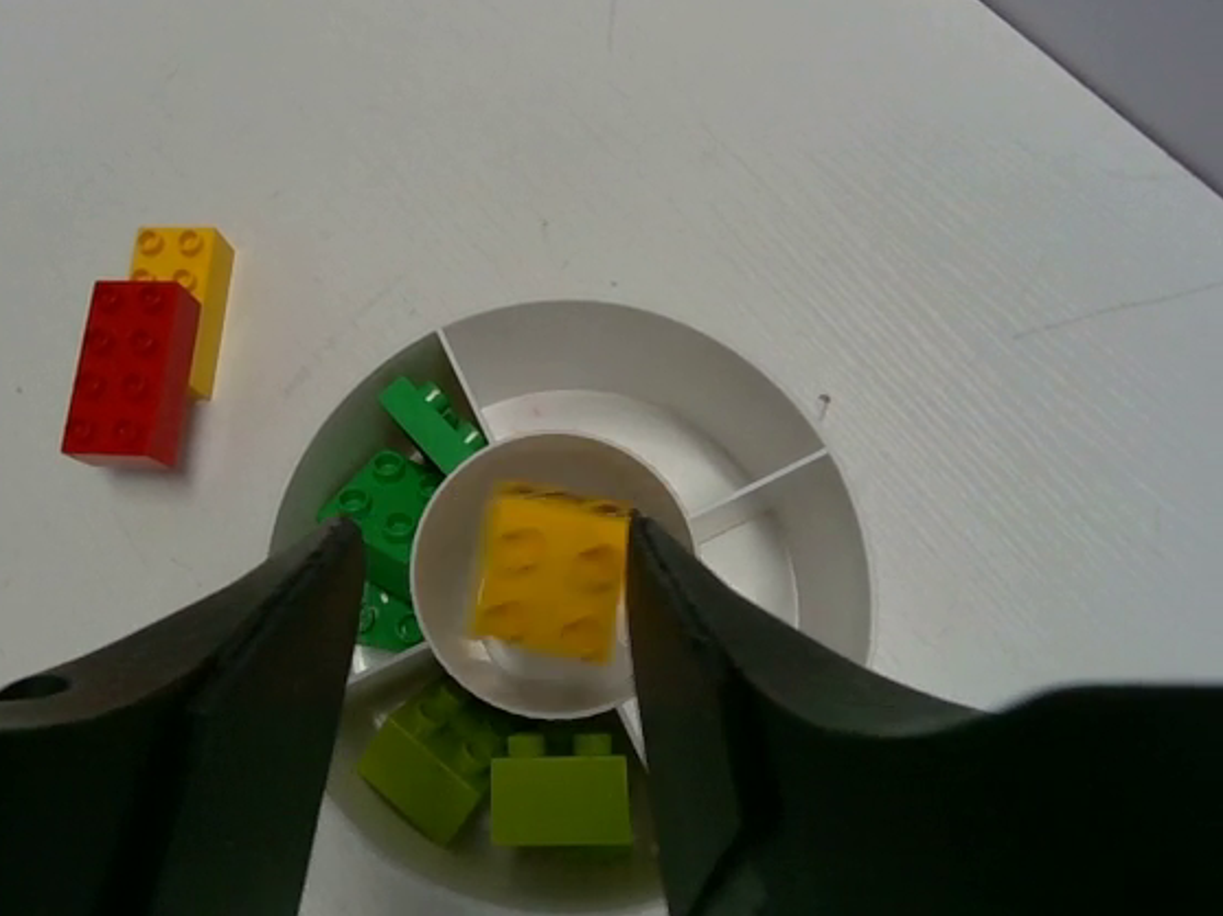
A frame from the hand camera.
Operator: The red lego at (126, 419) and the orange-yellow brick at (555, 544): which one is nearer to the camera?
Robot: The orange-yellow brick.
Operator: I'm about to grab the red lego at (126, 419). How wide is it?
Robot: 0.036 meters.
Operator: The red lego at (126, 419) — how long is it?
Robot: 0.065 meters.
